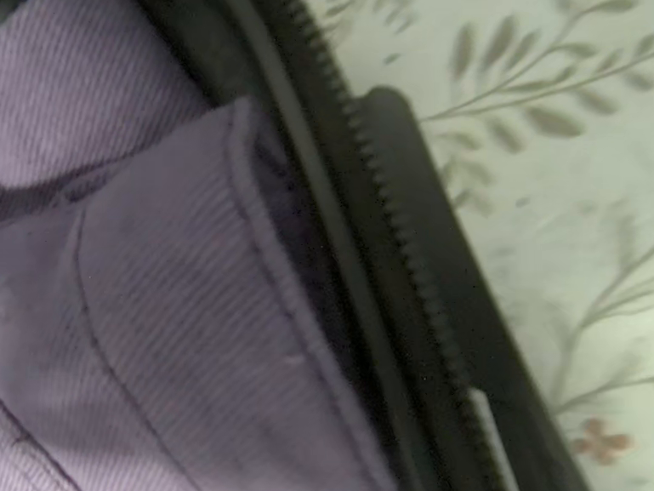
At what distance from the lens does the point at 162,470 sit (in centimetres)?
10.6

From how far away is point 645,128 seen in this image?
0.581ft

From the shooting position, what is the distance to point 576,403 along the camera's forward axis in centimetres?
18.0

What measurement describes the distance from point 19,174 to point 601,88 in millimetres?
145

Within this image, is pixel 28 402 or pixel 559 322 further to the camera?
pixel 559 322

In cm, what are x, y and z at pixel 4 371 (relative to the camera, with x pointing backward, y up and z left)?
(-10.9, -2.5, 6.8)

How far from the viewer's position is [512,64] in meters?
0.18

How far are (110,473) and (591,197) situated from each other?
13.8 centimetres

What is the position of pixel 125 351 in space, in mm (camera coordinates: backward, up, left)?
(-103, -18, 38)

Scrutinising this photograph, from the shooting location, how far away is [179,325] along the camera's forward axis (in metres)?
0.10

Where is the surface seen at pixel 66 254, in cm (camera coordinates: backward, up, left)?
(-10.5, -0.1, 5.0)

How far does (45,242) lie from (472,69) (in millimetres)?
125

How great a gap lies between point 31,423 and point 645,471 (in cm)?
15.7

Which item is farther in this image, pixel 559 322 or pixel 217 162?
pixel 559 322

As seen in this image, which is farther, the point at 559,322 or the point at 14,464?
the point at 559,322

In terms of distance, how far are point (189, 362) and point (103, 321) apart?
0.061 feet

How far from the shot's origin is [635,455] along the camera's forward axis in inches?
7.04

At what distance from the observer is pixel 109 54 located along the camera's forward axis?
0.11m

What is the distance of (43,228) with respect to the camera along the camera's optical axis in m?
0.11

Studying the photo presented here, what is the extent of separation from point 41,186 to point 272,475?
73mm

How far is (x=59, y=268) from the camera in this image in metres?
0.10
